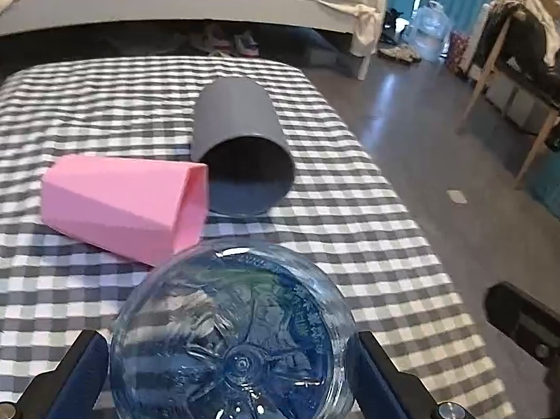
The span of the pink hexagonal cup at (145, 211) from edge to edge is 0.058 m.
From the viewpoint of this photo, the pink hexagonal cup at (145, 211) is 0.197 m away.
